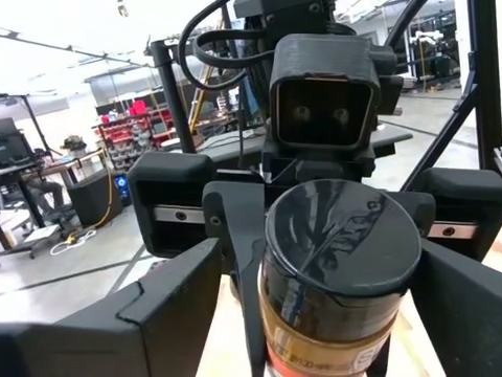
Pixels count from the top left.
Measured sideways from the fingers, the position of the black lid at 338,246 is 0.4 centimeters right.
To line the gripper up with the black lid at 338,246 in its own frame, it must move 1.2 centimeters up.
